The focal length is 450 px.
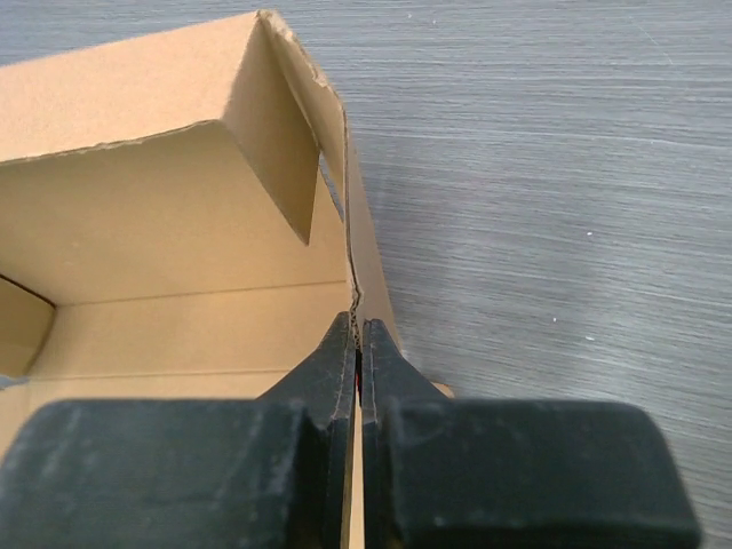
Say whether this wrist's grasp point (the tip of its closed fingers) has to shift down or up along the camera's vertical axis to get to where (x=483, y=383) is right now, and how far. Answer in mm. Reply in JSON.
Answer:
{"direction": "down", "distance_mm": 47}

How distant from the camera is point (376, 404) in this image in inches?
3.08

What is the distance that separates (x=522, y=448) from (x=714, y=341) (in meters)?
0.275

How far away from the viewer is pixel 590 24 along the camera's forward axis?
306 millimetres

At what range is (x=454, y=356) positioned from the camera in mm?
273

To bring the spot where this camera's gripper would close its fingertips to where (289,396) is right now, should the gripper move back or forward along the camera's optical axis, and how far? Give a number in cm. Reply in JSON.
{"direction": "back", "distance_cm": 6.8}

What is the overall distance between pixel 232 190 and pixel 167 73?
5.7cm

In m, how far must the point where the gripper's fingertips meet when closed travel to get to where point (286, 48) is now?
0.105

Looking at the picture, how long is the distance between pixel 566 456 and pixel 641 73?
0.337m

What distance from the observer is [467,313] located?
0.911 feet

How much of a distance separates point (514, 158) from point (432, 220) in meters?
0.067

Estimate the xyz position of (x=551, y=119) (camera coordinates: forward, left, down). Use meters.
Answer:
(0.296, -0.122, -0.103)

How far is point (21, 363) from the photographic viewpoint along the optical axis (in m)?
0.317

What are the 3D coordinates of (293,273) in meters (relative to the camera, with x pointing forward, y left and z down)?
(0.285, 0.047, 0.000)

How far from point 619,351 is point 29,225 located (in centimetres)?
33.0

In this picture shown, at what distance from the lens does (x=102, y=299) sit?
0.325 m

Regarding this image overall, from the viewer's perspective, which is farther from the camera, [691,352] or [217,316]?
[217,316]

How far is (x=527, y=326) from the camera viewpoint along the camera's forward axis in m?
0.267

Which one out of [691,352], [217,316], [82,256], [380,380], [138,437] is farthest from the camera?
[217,316]

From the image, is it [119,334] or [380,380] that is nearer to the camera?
[380,380]

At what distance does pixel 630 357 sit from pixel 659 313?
0.098 ft

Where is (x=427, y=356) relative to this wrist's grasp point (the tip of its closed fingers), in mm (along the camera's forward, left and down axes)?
(128, -40, 33)

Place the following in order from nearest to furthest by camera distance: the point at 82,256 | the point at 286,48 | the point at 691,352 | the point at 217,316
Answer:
the point at 286,48
the point at 691,352
the point at 82,256
the point at 217,316

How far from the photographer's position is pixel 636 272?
26.0 cm

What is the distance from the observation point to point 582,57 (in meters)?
0.302

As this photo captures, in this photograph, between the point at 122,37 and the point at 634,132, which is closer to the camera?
the point at 634,132

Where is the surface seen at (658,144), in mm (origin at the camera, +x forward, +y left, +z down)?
(275, -180, -80)
